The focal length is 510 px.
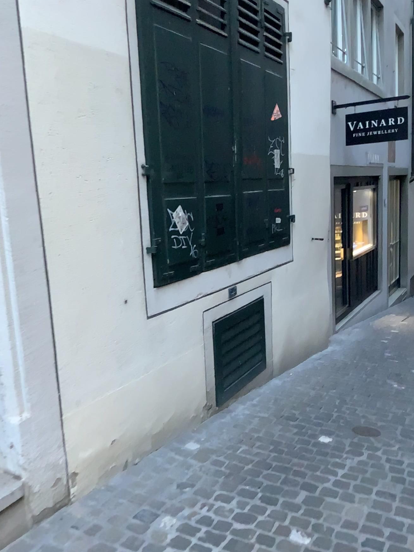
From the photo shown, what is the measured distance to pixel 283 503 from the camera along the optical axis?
245cm

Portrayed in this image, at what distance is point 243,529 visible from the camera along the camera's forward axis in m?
2.23

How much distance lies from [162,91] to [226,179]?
88 cm

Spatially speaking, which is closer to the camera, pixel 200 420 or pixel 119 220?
pixel 119 220

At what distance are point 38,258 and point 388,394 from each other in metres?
3.11

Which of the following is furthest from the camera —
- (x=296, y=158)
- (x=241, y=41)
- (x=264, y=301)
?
(x=296, y=158)

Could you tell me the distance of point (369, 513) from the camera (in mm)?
2398

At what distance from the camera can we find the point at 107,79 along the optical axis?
2480 millimetres

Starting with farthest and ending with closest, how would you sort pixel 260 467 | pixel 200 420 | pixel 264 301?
1. pixel 264 301
2. pixel 200 420
3. pixel 260 467

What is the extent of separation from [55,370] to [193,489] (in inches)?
36.4

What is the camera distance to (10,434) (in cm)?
212

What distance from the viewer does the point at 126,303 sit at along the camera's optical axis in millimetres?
2702

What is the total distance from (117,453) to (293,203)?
2.85m

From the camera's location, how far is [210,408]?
3589 mm

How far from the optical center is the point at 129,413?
2740 millimetres

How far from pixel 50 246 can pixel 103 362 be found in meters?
0.67

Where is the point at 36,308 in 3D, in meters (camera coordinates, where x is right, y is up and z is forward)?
(-0.73, -0.14, 2.18)

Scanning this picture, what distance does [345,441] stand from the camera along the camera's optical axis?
320 centimetres

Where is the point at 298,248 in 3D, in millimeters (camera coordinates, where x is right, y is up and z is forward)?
(861, 256, 4815)

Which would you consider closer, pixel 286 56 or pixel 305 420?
pixel 305 420

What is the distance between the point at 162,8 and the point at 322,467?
2.71 m

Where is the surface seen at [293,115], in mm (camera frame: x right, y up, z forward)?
(783, 1454, 4613)

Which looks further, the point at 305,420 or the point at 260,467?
the point at 305,420
